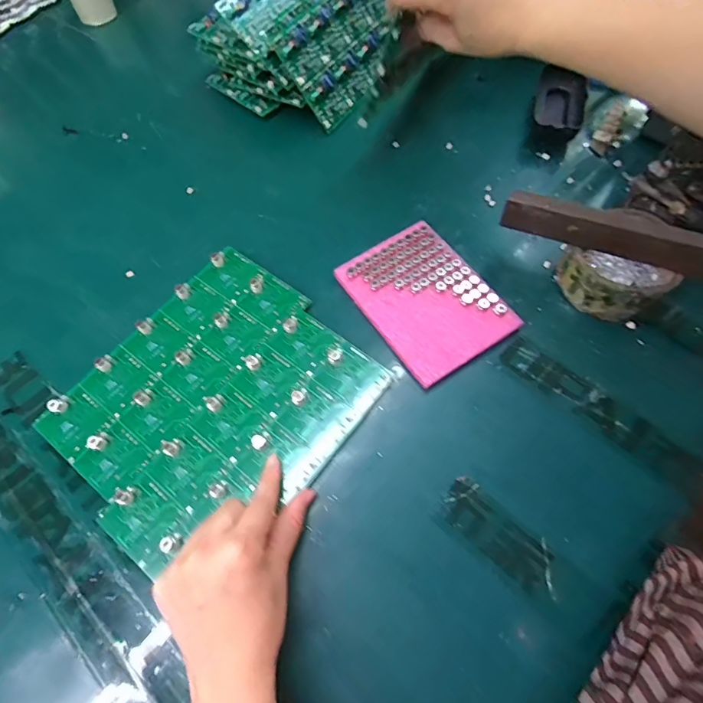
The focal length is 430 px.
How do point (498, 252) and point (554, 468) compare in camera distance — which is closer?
point (554, 468)

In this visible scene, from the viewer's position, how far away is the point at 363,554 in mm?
304

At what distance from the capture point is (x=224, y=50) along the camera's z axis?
0.493 metres

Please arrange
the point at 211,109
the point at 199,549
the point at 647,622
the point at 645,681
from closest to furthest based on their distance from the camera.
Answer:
the point at 199,549, the point at 645,681, the point at 647,622, the point at 211,109

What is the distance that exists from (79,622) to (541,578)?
12.51 inches

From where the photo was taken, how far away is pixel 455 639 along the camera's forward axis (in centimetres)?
28.4

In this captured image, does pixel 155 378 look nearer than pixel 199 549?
No

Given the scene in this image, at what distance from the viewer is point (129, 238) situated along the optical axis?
44.9cm

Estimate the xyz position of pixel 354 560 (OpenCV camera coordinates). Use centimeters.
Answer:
(0.2, 14.5, 30.2)

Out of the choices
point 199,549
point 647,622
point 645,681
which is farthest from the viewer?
point 647,622

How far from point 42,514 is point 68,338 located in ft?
0.510

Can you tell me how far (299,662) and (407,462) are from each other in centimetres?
14.9

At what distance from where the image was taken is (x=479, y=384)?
0.364 m

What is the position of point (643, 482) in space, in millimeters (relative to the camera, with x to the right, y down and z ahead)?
(216, 96, 321)

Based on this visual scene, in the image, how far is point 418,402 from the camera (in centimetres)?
35.9

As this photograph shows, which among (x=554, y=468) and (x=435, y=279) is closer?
(x=554, y=468)

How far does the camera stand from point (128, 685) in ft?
0.918

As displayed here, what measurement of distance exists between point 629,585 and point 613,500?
5.5cm

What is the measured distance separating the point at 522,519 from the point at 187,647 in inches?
9.26

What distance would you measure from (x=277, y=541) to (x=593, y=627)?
21.6 centimetres

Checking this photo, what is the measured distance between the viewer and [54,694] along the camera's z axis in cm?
27.8

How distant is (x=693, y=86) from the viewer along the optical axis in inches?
10.64

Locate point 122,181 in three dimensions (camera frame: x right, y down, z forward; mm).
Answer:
(-255, -190, 484)
